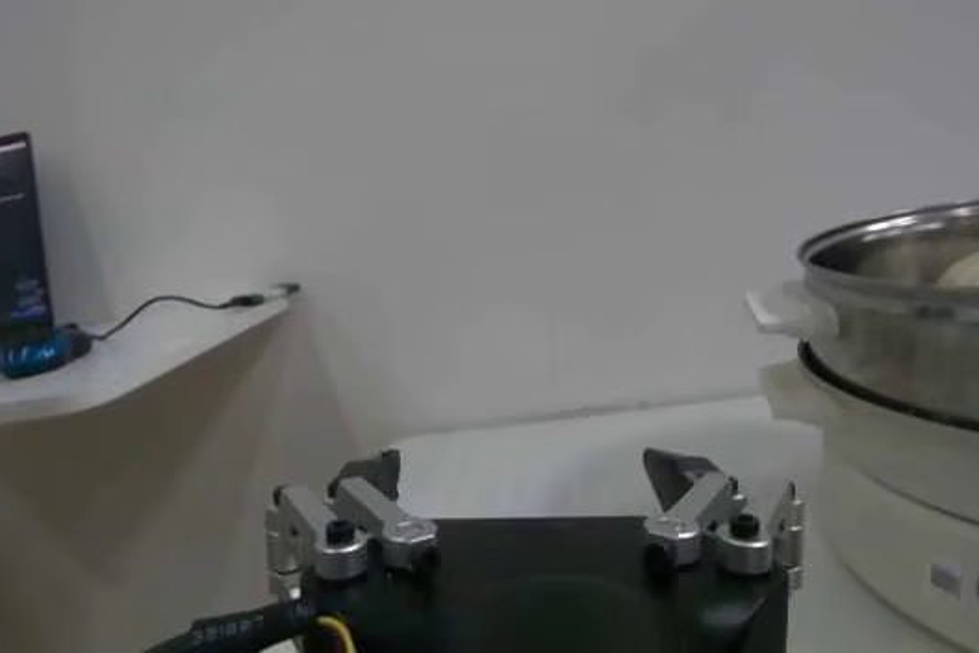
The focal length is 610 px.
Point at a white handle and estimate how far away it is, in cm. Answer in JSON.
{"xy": [788, 312], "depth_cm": 37.8}
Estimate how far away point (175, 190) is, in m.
0.742
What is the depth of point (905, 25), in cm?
61.4
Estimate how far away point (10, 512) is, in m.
0.892
